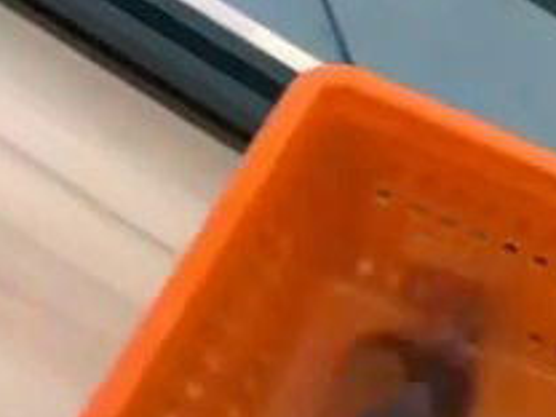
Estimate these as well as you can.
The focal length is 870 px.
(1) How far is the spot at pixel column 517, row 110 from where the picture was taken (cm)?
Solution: Roughly 134.8 centimetres.
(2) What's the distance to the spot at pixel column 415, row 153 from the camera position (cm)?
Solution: The depth is 16.7 centimetres.
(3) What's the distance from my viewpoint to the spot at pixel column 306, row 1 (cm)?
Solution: 144.8 centimetres or so.
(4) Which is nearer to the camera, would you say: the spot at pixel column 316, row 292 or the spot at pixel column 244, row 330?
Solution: The closer one is the spot at pixel column 244, row 330.
